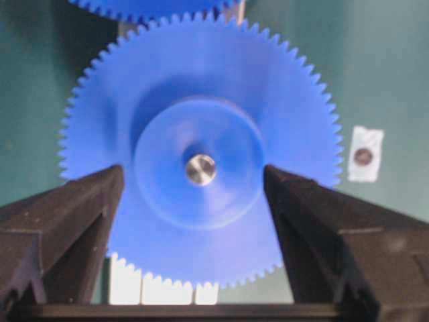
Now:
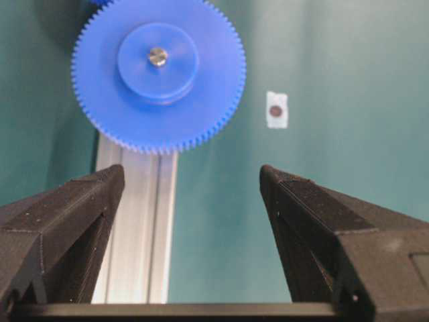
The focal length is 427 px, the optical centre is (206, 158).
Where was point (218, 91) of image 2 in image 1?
hidden
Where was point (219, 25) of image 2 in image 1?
[303, 91]
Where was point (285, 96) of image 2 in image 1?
[381, 133]
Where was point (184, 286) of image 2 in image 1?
out of view
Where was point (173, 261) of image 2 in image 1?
out of view
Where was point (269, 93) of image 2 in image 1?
[357, 130]
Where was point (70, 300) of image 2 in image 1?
on the gripper
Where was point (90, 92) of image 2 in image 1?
hidden
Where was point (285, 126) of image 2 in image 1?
[373, 179]
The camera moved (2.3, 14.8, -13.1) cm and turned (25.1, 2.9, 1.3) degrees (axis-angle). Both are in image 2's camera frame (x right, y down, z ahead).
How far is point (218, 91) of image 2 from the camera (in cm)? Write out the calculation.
Match in image 1: hidden, so can't triangulate
Estimated depth ≈ 29.9 cm
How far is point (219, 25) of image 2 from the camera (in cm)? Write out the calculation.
Match in image 1: (303, 91)
Lens distortion: small
Corrected for the turn = (303, 91) rotated by (-25.1, -2.9, -1.3) degrees = (283, 280)
Shift in y = 280 - 25 = 255 px
Pixels from centre = 280 - 158 = 122 px
Depth = (focal length * move down - pixels from centre * move ahead) / shift = (427 * 14.8 - 122 * (-13.1)) / 255 = (6319.6 - (-1598.2)) / 255 = 7917.8 / 255 = 31.1 cm
